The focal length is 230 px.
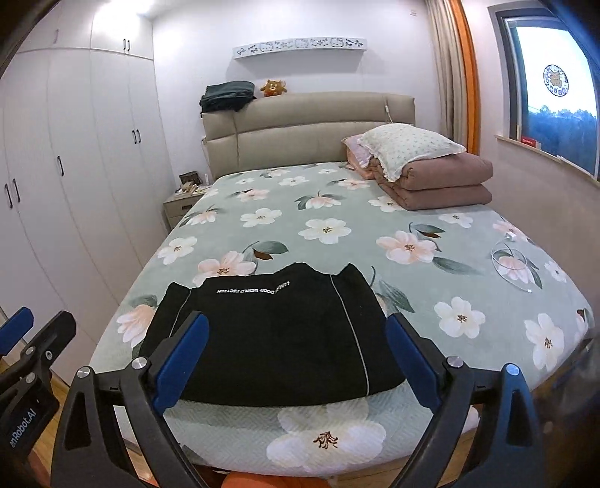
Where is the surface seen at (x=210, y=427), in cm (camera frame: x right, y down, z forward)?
(-15.2, 30.6, 28.6)

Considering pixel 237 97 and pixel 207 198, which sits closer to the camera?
pixel 207 198

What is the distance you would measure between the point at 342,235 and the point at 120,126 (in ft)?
5.995

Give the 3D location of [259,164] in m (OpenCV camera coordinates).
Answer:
(-0.340, -0.736, 1.881)

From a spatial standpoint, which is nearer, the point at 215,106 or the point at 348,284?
the point at 348,284

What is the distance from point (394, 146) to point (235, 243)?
0.909 metres

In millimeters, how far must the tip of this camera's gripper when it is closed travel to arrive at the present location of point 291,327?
348

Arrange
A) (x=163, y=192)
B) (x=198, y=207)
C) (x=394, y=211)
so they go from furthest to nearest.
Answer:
(x=163, y=192)
(x=198, y=207)
(x=394, y=211)

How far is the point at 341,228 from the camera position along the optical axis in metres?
0.843

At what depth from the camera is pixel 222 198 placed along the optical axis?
1280 mm

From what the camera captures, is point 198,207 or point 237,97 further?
point 237,97

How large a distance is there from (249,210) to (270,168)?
94.4 cm

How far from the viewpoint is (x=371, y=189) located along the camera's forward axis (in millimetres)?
1211

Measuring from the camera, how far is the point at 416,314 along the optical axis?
0.466m

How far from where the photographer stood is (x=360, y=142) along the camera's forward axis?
58.51 inches

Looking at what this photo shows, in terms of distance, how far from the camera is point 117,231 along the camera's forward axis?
1.280m

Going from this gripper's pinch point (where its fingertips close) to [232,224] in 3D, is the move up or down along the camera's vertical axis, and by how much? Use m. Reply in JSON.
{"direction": "up", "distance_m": 0.144}

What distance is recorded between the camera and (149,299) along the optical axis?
0.571m

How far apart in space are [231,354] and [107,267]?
54.36 inches

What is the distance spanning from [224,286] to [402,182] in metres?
0.898

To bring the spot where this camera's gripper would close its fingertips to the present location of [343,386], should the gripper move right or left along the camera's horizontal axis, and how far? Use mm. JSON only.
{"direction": "right", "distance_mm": 76}

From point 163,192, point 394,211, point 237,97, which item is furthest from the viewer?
point 163,192

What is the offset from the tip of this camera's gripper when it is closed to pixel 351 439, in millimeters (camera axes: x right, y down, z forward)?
(82, 264, 138)

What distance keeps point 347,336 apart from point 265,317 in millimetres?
179

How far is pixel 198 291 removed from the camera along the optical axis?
56.7cm

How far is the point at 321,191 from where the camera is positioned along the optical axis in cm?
122.6

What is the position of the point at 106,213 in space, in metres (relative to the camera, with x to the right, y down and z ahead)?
(-1.321, -0.252, 1.156)
